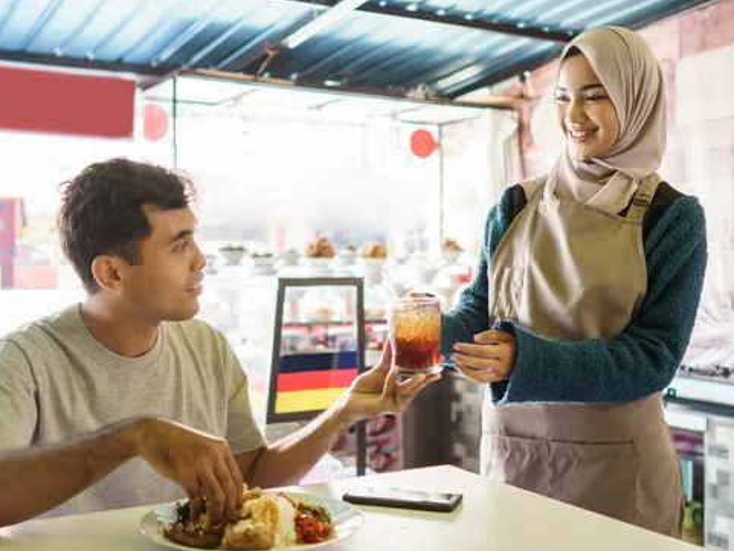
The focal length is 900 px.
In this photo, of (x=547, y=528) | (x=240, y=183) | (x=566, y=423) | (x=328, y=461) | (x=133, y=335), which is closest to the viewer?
(x=547, y=528)

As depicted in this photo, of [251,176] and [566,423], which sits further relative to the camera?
[251,176]

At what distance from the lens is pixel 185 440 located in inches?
53.9

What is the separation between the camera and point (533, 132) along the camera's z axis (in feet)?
18.8

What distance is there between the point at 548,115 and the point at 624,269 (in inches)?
144

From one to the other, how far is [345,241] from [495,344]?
3.57 metres

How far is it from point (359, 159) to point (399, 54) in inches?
28.6

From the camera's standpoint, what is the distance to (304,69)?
562cm

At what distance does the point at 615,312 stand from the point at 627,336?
0.10 meters

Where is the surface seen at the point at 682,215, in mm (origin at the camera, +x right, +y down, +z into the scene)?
(730, -138, 2094)

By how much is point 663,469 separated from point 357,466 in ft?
7.62

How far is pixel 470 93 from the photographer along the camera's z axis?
20.3 ft

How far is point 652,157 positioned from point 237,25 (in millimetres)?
2984

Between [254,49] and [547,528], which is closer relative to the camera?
[547,528]

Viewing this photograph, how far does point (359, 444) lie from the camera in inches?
170

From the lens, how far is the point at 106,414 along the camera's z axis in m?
1.75

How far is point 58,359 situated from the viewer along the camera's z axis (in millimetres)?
1735

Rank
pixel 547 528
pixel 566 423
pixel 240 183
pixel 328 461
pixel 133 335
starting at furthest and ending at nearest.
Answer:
pixel 240 183 → pixel 328 461 → pixel 566 423 → pixel 133 335 → pixel 547 528

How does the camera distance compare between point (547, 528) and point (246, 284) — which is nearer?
point (547, 528)

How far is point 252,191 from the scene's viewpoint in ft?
17.3

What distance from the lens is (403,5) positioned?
4.63 metres

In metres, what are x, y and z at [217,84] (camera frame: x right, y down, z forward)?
(-0.82, -1.05, 4.90)

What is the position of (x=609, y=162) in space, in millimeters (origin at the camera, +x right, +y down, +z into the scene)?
(608, -283, 2264)
